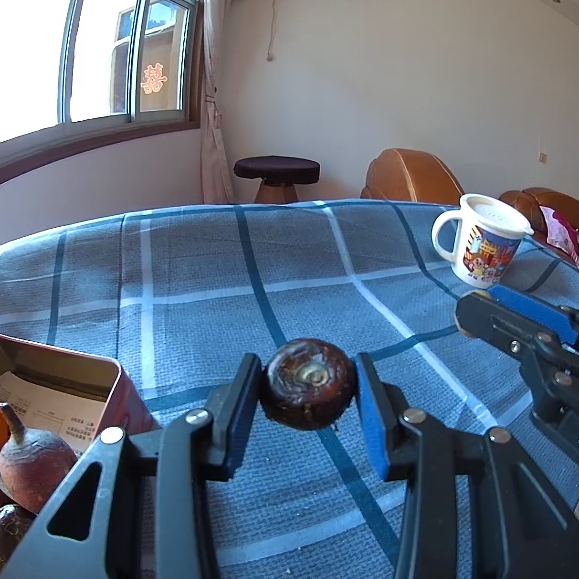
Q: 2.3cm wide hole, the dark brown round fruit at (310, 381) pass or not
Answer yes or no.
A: No
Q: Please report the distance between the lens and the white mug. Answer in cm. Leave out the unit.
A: 27.5
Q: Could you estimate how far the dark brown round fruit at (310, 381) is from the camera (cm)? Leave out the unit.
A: 10.5
